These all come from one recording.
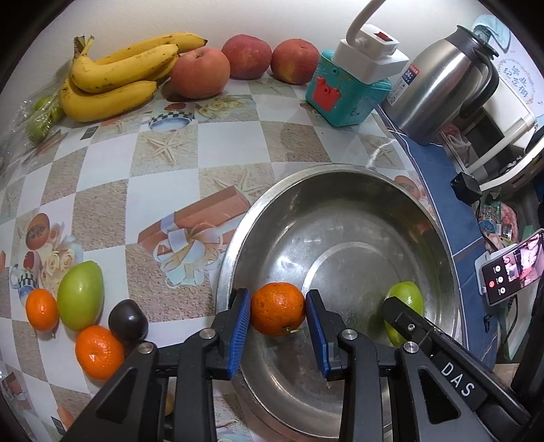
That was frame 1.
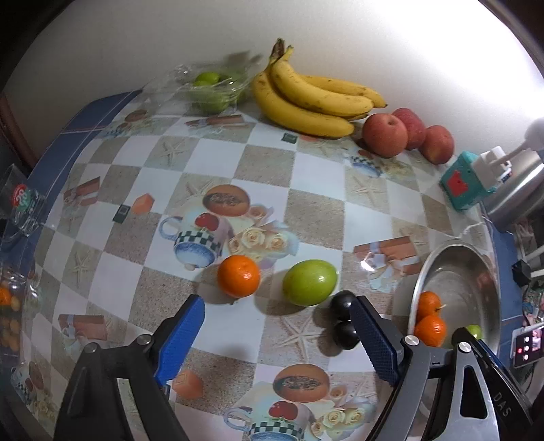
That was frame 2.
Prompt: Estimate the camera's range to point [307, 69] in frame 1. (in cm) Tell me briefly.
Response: 22.5 cm.

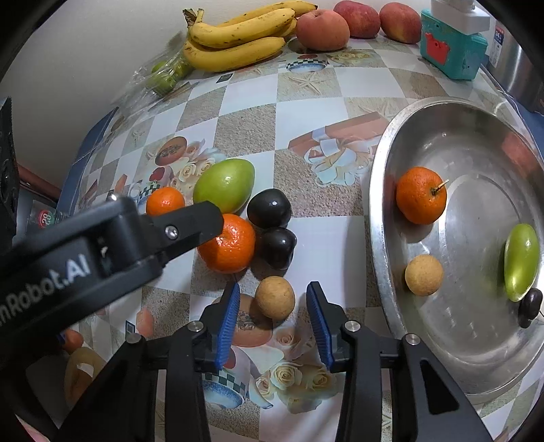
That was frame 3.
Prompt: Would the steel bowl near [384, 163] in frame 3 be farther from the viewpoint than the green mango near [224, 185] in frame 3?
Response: no

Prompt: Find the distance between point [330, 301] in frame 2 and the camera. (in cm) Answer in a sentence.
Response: Point [330, 301] in frame 2 sits about 19.1 cm away.

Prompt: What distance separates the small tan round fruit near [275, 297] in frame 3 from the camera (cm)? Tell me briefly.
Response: 11.7 cm from the camera.

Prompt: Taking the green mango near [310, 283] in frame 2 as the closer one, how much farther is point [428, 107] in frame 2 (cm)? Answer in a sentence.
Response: That's about 11.6 cm.

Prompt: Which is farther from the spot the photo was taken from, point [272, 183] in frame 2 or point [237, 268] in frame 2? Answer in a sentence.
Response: That's point [272, 183] in frame 2.

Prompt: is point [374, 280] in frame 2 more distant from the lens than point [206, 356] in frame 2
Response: yes

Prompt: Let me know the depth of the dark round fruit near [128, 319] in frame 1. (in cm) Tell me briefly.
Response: About 10.2 cm.

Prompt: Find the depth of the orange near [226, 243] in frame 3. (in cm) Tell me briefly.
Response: About 12.6 cm from the camera.

